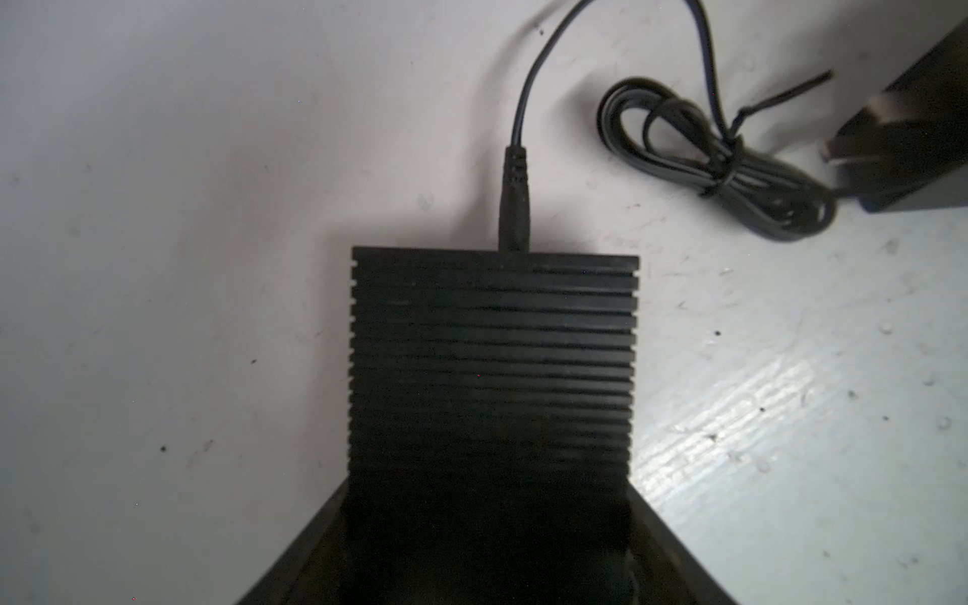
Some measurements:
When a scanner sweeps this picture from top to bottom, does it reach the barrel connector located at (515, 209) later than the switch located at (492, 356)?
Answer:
No
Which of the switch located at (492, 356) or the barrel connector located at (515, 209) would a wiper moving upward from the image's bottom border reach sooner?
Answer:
The switch
